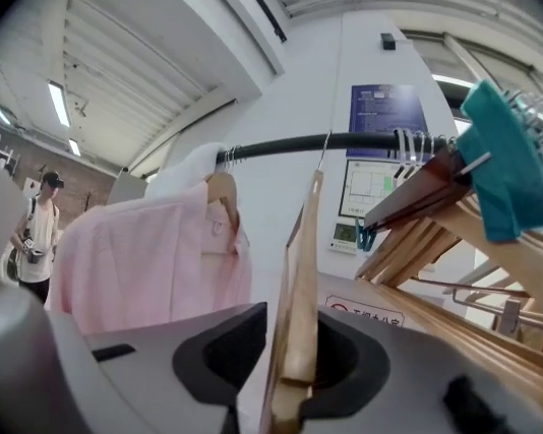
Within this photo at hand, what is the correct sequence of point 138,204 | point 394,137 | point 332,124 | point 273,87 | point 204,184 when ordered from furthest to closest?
point 273,87, point 332,124, point 204,184, point 394,137, point 138,204

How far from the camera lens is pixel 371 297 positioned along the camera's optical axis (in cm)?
36.4

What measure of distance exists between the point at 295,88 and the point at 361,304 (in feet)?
3.763

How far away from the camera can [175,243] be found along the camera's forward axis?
0.539 feet

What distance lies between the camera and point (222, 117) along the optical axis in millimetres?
1185

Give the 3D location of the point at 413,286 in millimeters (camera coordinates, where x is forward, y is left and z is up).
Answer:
(292, -378, -178)

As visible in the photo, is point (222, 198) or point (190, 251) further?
point (222, 198)

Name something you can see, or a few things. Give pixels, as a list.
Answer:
- person (40,235)
- wooden hanger (296,315)
- teal clip (506,163)

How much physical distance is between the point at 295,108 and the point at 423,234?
864 mm

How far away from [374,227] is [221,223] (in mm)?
280

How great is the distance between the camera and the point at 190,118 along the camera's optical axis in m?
1.520

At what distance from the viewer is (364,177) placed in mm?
449

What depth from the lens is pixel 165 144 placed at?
1.971 metres

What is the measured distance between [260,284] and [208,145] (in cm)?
49.1

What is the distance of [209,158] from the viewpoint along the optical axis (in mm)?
325

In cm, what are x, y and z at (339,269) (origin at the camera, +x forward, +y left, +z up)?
(40.7, -19.7, -15.3)

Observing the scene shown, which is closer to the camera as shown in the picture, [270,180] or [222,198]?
[222,198]

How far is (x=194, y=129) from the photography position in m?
1.463
